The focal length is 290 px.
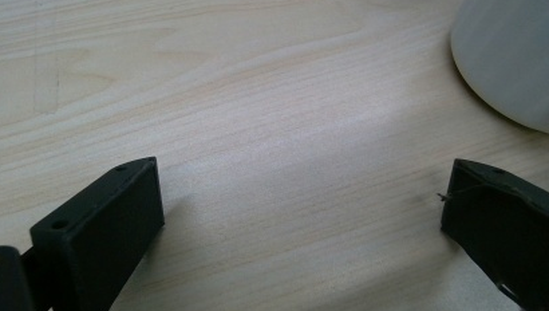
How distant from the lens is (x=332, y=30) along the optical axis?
0.454 feet

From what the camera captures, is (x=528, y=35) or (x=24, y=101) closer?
(x=528, y=35)

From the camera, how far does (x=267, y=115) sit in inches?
4.68

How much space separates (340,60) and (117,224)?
10.9 cm

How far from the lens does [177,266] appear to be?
0.096 m

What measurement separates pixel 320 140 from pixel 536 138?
0.087 metres

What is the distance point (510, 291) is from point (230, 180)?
0.280 ft

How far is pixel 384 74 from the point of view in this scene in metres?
0.128

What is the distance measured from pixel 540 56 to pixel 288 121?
87mm

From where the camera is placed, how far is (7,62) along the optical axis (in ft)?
0.430

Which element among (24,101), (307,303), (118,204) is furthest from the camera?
(24,101)

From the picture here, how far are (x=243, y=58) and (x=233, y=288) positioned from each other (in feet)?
0.311

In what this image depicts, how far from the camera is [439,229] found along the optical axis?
0.101 metres

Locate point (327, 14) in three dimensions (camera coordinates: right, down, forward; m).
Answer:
(0.026, -0.070, 0.143)

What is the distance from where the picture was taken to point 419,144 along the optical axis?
11.4 cm

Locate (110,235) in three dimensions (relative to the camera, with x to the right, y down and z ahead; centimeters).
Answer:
(-3.7, 1.8, 6.5)

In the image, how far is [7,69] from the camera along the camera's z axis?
0.425 feet

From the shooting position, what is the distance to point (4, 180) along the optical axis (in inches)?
4.24

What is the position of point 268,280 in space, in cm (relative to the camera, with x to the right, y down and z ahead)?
(-0.2, 4.1, 9.4)

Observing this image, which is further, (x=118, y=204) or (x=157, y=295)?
(x=157, y=295)

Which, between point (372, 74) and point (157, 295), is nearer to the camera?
point (157, 295)

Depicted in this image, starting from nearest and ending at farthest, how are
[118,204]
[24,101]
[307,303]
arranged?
[118,204] → [307,303] → [24,101]
